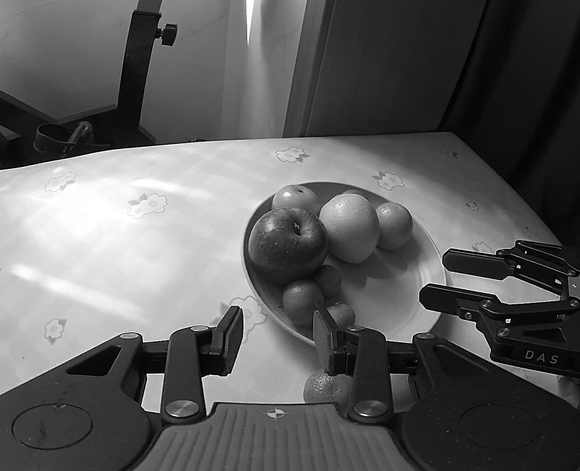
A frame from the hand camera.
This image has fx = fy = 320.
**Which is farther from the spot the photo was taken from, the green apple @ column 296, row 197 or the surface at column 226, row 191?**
The surface at column 226, row 191

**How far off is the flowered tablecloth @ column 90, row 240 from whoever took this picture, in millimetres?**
~272 millimeters

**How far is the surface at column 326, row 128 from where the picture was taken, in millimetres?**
~495 millimeters

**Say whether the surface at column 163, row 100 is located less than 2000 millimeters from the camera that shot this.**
Yes

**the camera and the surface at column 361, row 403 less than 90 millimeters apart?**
Yes

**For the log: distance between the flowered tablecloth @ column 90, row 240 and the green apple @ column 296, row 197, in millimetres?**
~208 millimeters

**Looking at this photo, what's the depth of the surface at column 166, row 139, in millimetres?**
~1020 millimeters

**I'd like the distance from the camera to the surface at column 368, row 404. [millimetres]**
~63 millimeters

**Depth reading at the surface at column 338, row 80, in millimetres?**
~436 millimeters

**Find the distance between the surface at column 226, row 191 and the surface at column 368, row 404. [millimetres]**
~314 millimeters

